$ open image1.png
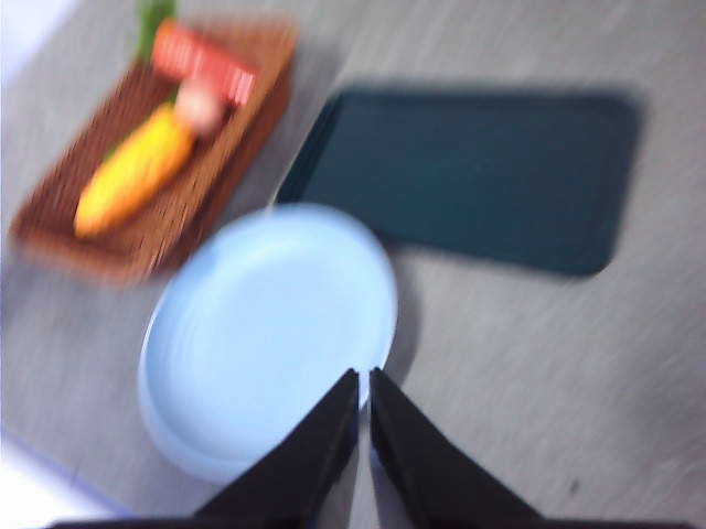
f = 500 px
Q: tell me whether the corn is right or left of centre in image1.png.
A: left
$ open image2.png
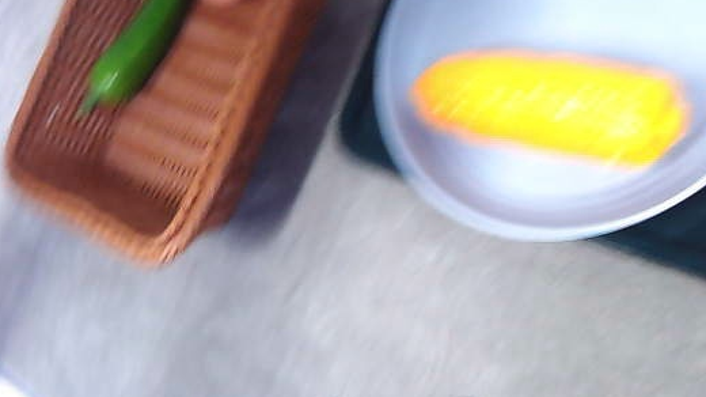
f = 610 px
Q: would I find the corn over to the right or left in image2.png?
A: right
